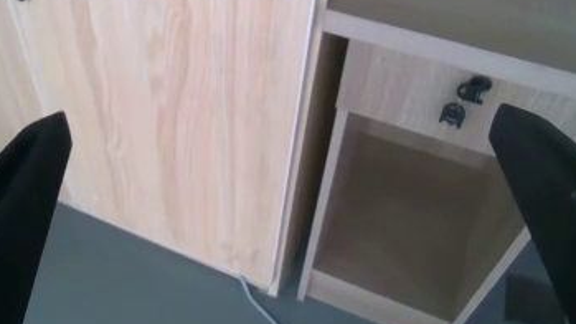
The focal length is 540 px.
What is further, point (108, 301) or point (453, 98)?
point (108, 301)

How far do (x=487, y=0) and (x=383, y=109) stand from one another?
0.525ft

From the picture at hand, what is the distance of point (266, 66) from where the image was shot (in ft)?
2.162

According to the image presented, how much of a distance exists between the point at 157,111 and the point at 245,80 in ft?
0.566

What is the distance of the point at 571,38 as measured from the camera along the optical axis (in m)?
0.585

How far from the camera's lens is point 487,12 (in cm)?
60.0

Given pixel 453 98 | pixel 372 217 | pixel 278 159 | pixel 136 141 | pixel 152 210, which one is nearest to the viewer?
pixel 453 98

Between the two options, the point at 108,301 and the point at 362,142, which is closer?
the point at 108,301

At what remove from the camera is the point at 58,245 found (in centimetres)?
110.1

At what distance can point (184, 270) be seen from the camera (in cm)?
110.7

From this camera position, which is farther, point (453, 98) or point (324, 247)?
point (324, 247)

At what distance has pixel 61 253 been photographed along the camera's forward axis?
3.608ft

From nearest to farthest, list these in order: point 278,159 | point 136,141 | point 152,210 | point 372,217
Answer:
point 278,159 → point 136,141 → point 152,210 → point 372,217

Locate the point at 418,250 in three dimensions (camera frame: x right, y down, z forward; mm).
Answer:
(240, 166, 1066)

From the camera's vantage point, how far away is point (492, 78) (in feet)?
1.912

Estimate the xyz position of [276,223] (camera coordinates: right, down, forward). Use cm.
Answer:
(-2.2, 10.0, 88.2)

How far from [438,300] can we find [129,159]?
0.597 metres

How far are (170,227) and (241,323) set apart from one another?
0.773 ft

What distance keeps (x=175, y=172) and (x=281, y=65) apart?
1.030 feet

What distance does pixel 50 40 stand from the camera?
75.8 centimetres

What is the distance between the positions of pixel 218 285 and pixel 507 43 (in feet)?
2.419

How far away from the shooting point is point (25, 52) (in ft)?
2.622

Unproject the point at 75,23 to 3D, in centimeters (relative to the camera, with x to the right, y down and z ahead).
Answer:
(-29.3, -18.9, 71.6)
